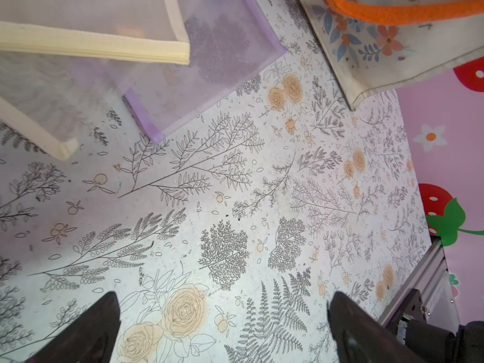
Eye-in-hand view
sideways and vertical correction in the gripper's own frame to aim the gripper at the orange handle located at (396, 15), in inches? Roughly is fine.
7 right, 5 up
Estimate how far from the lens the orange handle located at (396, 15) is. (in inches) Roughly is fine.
9
